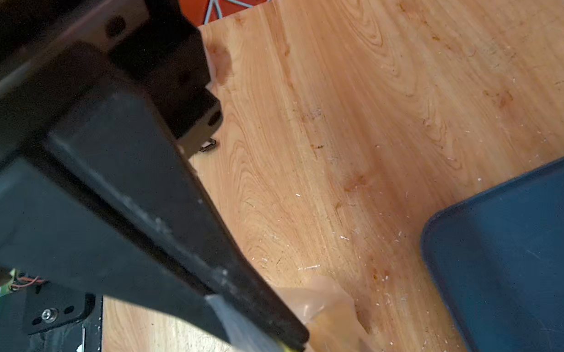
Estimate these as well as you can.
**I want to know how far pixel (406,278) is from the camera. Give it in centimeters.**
It's 26.1 centimeters away.

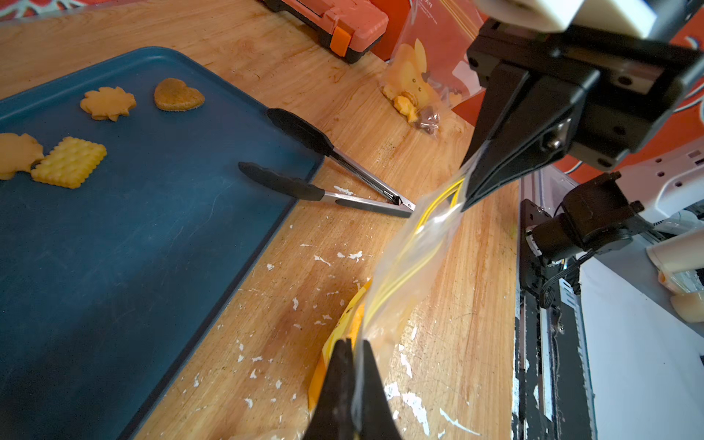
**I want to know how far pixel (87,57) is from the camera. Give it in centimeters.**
It's 29.7 centimeters away.

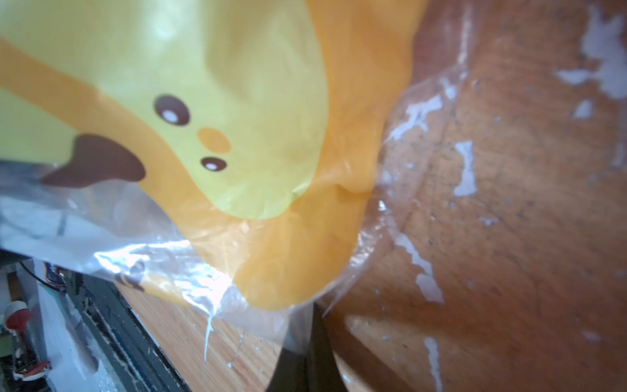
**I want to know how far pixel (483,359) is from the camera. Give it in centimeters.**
It's 7.1 centimeters away.

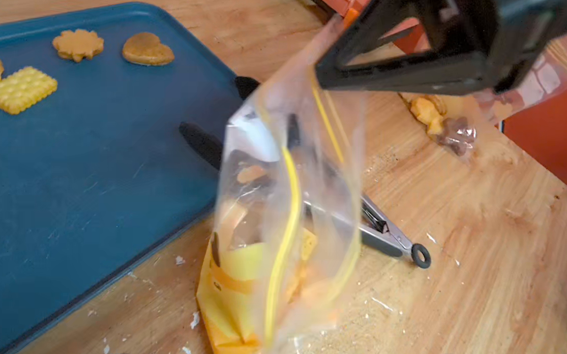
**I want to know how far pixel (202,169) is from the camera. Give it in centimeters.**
It's 31.7 centimeters away.

